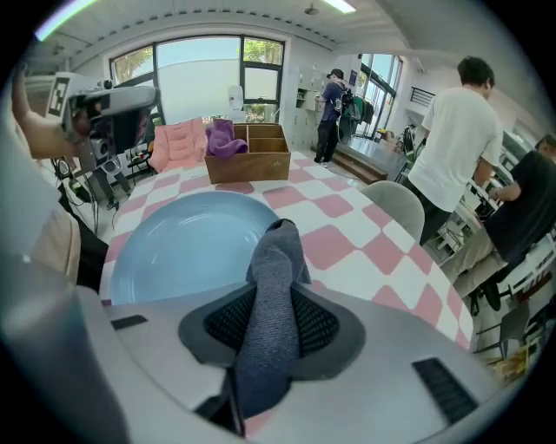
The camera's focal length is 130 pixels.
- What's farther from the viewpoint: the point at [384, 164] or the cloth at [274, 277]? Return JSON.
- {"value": "point at [384, 164]"}
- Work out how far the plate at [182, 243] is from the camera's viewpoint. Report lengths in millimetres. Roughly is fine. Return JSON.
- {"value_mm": 178}
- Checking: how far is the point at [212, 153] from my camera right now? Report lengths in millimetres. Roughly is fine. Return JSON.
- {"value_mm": 253}
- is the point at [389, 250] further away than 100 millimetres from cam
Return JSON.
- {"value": true}
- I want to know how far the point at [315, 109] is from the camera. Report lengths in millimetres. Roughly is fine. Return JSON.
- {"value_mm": 2137}
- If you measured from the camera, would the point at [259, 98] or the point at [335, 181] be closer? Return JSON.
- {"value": "point at [335, 181]"}
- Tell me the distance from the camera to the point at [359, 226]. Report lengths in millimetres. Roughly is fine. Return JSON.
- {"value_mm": 232}
